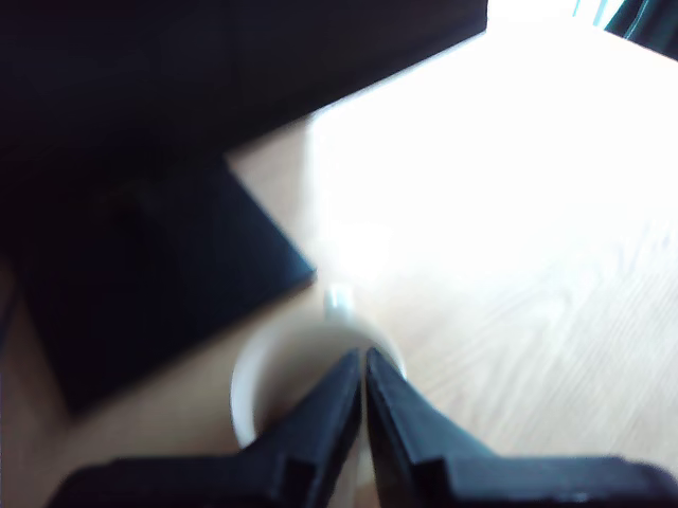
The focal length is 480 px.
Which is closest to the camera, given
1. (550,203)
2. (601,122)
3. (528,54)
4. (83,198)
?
(83,198)

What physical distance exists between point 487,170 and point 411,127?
0.086m

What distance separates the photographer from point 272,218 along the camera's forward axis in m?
0.382

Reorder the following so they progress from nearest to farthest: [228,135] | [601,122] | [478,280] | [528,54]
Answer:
[228,135] < [478,280] < [601,122] < [528,54]

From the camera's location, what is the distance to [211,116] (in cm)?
28.6

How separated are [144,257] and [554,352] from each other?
294mm

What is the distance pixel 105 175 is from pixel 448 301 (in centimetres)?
23.0

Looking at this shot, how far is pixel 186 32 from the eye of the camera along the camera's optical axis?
0.249 metres

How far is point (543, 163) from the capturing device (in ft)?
1.365

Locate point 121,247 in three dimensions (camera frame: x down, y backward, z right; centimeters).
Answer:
(-0.6, -36.6, -16.4)

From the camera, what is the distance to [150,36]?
23.9 cm

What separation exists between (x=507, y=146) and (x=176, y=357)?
0.326 metres

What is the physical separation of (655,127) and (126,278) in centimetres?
47.0

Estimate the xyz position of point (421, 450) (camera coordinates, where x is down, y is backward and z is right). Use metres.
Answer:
(0.032, -0.079, 0.014)

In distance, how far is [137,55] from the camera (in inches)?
9.45

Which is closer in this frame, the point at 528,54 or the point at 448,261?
the point at 448,261

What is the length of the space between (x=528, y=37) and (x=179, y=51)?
435mm

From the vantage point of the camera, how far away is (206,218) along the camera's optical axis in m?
0.381

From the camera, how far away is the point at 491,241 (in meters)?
0.367

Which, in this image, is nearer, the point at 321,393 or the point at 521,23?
the point at 321,393

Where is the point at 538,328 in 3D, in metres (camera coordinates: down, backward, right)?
(0.050, -0.322, 0.134)

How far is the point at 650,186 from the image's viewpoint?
0.395m

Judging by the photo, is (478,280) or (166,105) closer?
(166,105)
